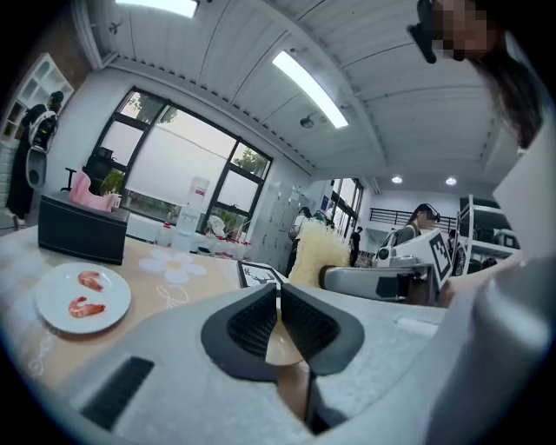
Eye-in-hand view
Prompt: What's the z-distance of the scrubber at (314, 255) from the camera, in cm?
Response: Roughly 12.9 cm from the viewpoint.

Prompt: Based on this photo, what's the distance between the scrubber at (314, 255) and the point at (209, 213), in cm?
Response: About 278.0 cm, straight-line.

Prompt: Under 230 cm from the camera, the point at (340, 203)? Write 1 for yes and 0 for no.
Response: 0

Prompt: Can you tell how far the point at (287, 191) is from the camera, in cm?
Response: It's roughly 268.9 cm from the lens.

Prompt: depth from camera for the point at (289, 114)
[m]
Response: Close to 2.019 m.

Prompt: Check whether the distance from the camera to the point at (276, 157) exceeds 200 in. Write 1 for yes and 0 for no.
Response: 0

